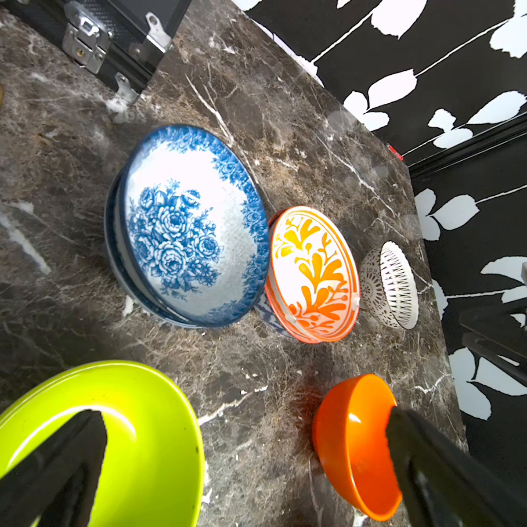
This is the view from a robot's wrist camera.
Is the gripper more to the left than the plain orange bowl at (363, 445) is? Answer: yes
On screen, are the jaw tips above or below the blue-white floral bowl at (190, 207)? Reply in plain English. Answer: In the picture, the jaw tips are below the blue-white floral bowl at (190, 207).
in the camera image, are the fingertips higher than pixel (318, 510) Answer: Yes.
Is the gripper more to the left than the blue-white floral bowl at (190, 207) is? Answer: no
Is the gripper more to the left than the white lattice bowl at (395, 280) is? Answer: yes
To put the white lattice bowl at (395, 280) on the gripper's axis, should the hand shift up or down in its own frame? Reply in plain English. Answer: In the gripper frame, the vertical direction toward the white lattice bowl at (395, 280) is down.
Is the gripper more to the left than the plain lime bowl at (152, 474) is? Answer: no
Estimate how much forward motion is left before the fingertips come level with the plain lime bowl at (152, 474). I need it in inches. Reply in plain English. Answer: To be level with the plain lime bowl at (152, 474), the gripper must still advance 1.6 in.
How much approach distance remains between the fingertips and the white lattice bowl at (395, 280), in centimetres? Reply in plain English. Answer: The forward offset of the white lattice bowl at (395, 280) from the gripper's fingertips along the tool axis is 32.1 cm.
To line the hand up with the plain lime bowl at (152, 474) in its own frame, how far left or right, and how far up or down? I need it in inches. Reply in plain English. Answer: To center the plain lime bowl at (152, 474) on the tool axis, the gripper moves 2.2 in to the left and 4.1 in down.
